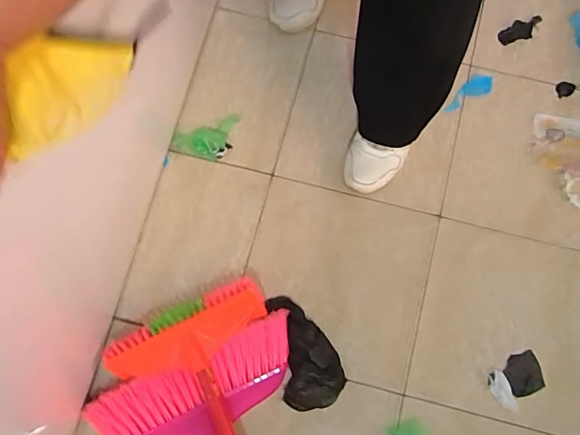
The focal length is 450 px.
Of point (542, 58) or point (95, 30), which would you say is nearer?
point (95, 30)

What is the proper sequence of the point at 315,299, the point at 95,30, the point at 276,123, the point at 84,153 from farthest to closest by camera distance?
the point at 276,123, the point at 315,299, the point at 84,153, the point at 95,30

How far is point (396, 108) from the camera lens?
63.4 cm

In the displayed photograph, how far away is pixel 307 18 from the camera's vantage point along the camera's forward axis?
82.9cm

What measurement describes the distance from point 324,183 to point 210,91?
27.7cm

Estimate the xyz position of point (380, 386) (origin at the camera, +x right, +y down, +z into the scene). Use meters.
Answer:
(0.143, 0.265, 0.697)

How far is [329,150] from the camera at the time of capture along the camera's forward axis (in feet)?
2.604

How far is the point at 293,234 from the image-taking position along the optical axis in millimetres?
774

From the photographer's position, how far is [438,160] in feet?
2.541

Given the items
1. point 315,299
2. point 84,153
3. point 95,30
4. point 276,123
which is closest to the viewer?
point 95,30

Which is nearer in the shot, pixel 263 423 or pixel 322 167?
pixel 263 423

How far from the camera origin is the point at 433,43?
0.569 meters

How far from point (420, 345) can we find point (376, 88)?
0.404m

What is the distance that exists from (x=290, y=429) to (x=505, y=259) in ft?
1.443

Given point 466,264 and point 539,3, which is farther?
point 539,3

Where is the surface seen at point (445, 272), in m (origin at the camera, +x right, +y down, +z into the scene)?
(0.256, 0.091, 0.721)

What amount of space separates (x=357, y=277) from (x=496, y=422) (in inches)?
12.09

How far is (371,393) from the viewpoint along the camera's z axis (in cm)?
69.5

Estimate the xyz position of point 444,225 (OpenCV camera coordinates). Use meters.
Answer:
(0.264, 0.014, 0.748)

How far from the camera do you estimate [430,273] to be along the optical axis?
724 mm

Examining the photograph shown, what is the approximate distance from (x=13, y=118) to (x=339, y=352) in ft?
1.782

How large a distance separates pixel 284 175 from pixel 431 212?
0.264m

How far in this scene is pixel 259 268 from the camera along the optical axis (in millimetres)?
759
